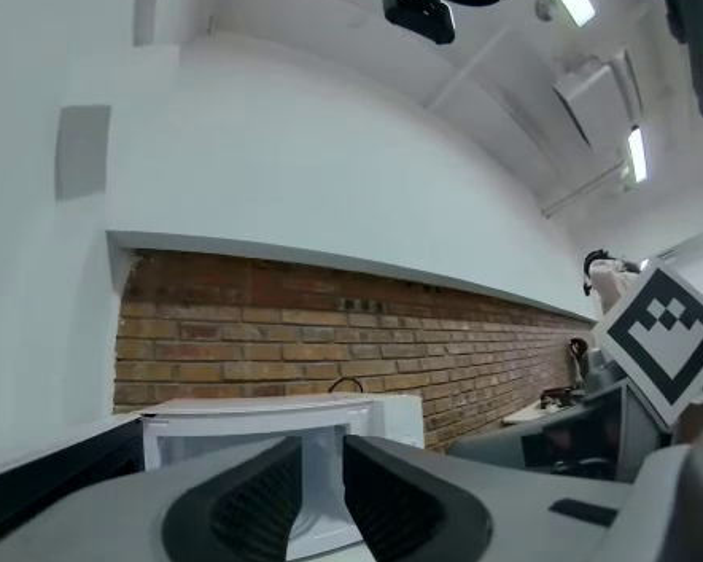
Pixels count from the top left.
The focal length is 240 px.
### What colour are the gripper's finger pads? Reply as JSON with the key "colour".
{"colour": "black"}

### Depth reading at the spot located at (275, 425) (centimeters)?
About 27.3 cm.

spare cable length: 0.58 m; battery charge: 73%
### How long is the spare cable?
The spare cable is 0.58 m long.

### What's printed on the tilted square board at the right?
It has a black-and-white, pixelated fiducial-style marker with a thick dark border.

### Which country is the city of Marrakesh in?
Marrakesh is in Morocco.

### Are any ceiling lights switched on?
Yes, they're on.

